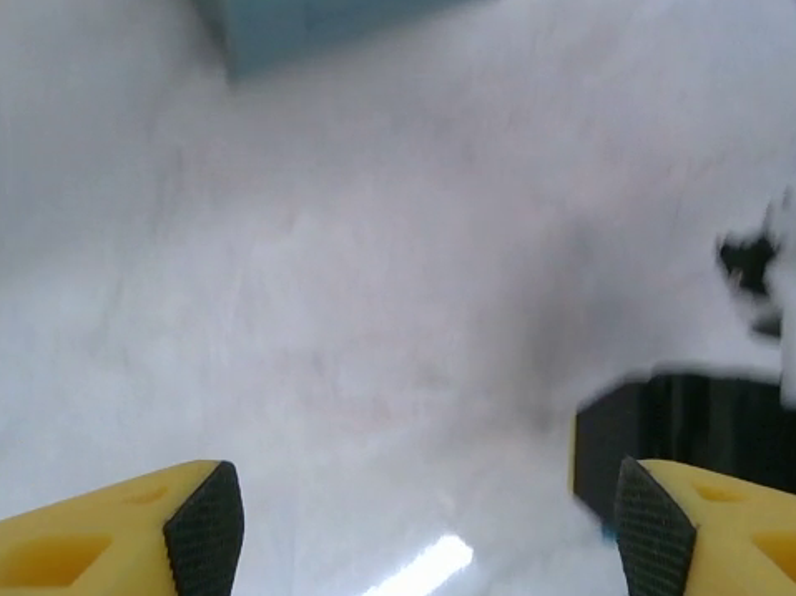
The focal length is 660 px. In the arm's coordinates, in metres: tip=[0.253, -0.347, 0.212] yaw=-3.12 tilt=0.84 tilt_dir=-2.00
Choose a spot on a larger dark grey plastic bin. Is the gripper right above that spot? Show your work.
Larger dark grey plastic bin: at (273, 10)
Where the gripper would land: (213, 460)
Error right in the picture ≈ -0.002 m
Error up in the picture ≈ 0.165 m
Picture right, in the arm's axes = (cos(yaw), sin(yaw)) = (cos(-3.12), sin(-3.12)) = (-1.000, -0.022)
Picture up, in the arm's axes = (-sin(yaw), cos(yaw)) = (0.022, -1.000)
Move = error right · picture right + error up · picture up = -0.002 · (-1.000, -0.022) + 0.165 · (0.022, -1.000) = (0.006, -0.165) m
Goal = tip + move = (0.253, -0.347) + (0.006, -0.165) = (0.259, -0.512) m
Length of the move = √(0.006² + (-0.165)²) = 0.165 m
Lined up (within 0.02 m)? 0.165 ≥ 0.02, so no
